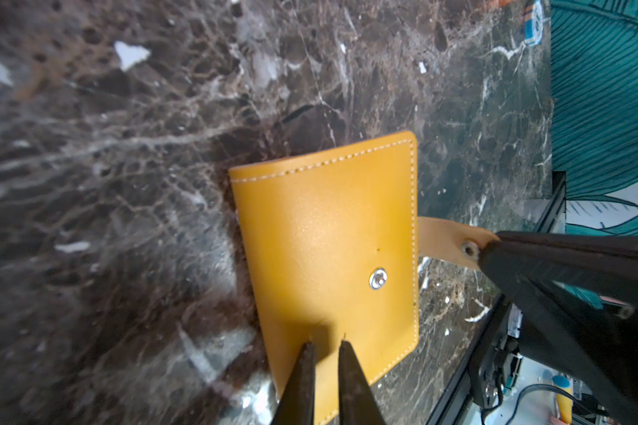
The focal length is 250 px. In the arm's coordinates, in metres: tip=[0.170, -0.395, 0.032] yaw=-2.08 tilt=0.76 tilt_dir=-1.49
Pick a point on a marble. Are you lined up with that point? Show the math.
Marble: at (120, 349)
Where the gripper would land if lowered straight down: (319, 355)
Gap right in the picture: about -0.059 m
Gap up in the picture: about 0.015 m
Picture right, in the arm's axes = (cos(yaw), sin(yaw)) = (cos(-2.08), sin(-2.08)) = (-0.487, -0.873)
Picture up, in the arm's axes = (-sin(yaw), cos(yaw)) = (0.873, -0.487)
Move = gap right * picture right + gap up * picture up = -0.059 * (-0.487, -0.873) + 0.015 * (0.873, -0.487) = (0.042, 0.044) m
Target = tip + move = (0.170, -0.395) + (0.042, 0.044) = (0.212, -0.351) m
Length of the move = sqrt(0.042^2 + 0.044^2) = 0.061 m
Lined up (within 0.02 m)? 0.061 >= 0.02, so no
